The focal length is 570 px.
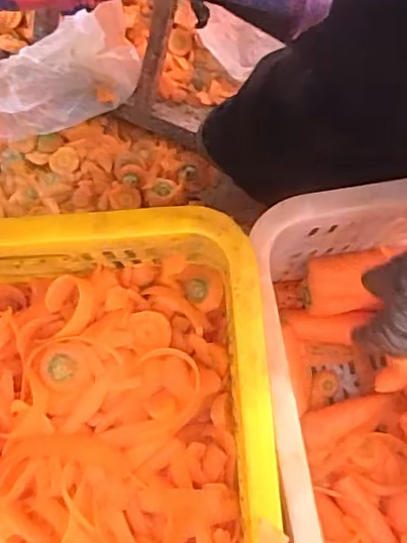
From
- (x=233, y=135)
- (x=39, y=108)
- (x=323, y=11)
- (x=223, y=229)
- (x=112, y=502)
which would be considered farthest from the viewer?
(x=39, y=108)

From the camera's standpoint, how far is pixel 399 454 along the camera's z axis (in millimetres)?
620

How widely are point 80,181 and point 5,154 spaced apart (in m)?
0.097

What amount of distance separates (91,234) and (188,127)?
351mm

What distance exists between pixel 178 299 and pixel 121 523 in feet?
0.610

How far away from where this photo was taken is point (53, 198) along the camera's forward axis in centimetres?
67.6

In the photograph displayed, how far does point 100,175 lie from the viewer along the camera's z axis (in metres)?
0.686

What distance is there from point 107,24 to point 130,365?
361 mm

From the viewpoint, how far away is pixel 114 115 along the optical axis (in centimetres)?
71.4

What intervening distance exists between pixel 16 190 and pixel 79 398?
0.311 meters

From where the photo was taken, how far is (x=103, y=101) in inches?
27.02

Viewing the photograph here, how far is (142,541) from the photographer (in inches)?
18.32

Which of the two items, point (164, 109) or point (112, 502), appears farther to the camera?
point (164, 109)

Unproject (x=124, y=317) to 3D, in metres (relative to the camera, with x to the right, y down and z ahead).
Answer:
(-0.067, 0.039, 0.489)

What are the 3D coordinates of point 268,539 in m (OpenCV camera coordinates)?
(0.039, 0.162, 0.347)

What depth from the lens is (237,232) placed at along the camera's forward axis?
0.382 metres

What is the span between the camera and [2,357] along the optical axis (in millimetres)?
513

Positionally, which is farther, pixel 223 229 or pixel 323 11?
pixel 223 229

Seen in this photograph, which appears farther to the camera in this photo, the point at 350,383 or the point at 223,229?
the point at 350,383

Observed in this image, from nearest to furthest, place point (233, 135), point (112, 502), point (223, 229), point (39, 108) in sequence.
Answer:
1. point (223, 229)
2. point (112, 502)
3. point (233, 135)
4. point (39, 108)

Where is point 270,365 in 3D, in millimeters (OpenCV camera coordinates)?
(43, 61, 369)

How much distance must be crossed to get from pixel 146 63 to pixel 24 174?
196 millimetres

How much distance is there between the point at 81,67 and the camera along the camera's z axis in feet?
2.183
